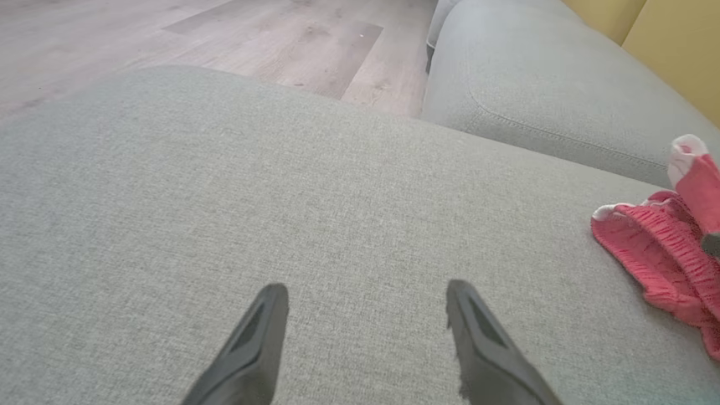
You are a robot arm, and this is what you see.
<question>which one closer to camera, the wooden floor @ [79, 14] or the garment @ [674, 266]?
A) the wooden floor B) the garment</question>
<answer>B</answer>
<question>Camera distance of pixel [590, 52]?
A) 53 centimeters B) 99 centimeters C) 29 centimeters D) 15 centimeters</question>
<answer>B</answer>
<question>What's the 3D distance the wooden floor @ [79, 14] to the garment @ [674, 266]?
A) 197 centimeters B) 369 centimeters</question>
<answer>A</answer>
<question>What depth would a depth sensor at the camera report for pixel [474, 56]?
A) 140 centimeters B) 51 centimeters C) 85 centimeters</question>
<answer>C</answer>
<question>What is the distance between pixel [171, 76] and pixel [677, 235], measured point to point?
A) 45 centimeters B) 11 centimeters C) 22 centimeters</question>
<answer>A</answer>
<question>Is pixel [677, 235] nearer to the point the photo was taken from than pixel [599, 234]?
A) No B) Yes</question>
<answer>B</answer>
